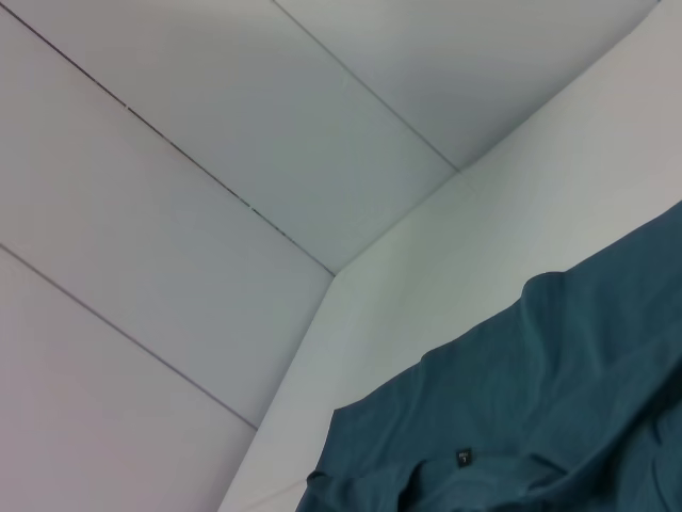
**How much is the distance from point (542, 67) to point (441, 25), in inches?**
6.7 in

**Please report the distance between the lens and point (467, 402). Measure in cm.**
59.3 cm

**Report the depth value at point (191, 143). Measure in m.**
1.332 m

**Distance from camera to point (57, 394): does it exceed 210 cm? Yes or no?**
No

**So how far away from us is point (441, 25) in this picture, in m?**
1.006 m

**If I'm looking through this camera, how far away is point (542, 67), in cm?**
100.2 cm

